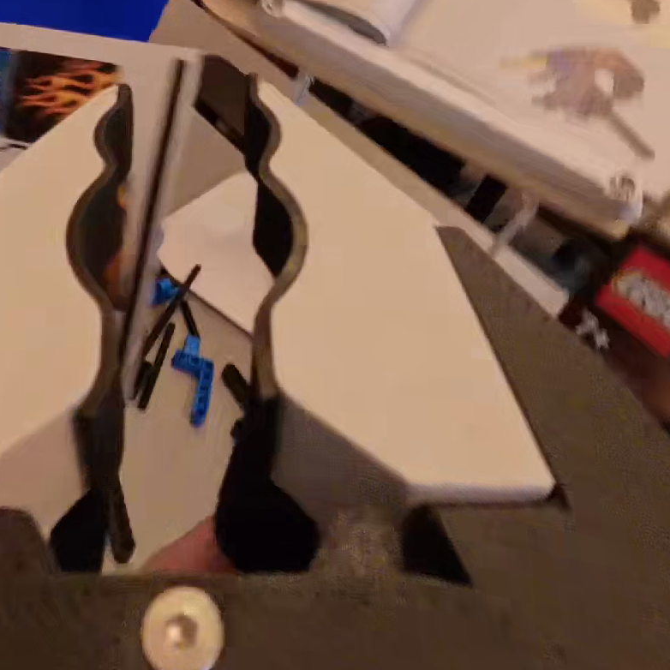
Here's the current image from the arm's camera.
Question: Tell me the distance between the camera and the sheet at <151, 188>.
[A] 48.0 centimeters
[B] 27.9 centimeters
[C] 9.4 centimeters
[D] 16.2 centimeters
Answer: D

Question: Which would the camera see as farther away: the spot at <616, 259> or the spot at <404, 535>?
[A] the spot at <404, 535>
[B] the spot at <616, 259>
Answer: B

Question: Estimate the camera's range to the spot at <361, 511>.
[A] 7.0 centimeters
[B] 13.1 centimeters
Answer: A

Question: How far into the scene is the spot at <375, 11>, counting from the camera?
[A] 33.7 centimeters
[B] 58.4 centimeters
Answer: A

